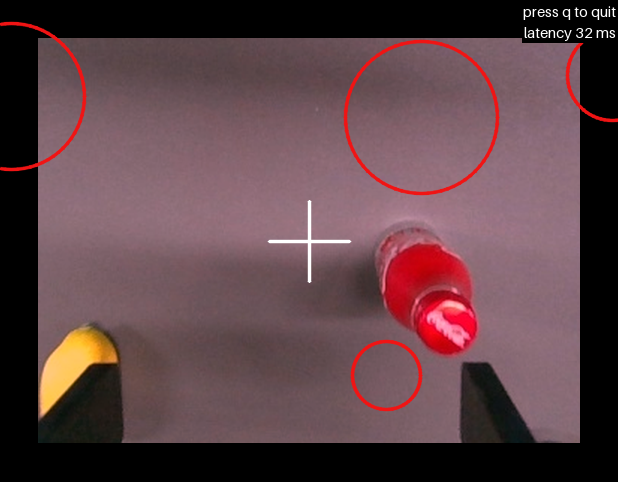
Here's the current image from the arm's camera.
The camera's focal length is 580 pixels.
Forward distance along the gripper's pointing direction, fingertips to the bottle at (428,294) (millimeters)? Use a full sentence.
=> The gripper's remaining advance to be level with the bottle at (428,294) is 109 mm.
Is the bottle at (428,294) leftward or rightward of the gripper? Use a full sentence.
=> From the hand's current position, the bottle at (428,294) is to the right.
